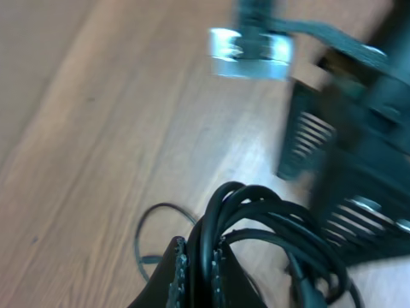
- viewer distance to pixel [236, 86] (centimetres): 41.5
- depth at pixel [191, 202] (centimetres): 39.9
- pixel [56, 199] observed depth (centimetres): 46.7
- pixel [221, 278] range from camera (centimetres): 6.7
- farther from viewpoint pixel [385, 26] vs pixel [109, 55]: pixel [109, 55]
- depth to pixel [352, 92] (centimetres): 11.4
